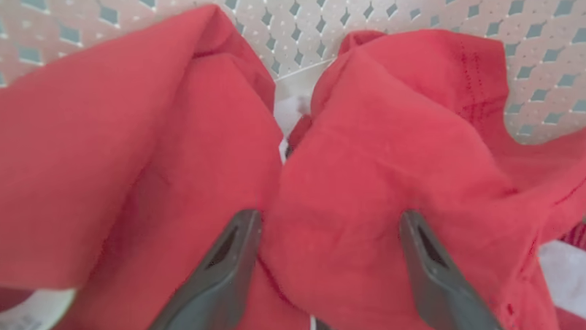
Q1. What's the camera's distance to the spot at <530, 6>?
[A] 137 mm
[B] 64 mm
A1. A

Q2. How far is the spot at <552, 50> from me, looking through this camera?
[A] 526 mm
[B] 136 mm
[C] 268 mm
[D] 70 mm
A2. B

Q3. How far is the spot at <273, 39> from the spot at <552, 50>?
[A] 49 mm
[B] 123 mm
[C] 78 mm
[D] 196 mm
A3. B

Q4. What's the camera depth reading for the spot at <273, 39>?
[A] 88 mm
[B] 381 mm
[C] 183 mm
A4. C

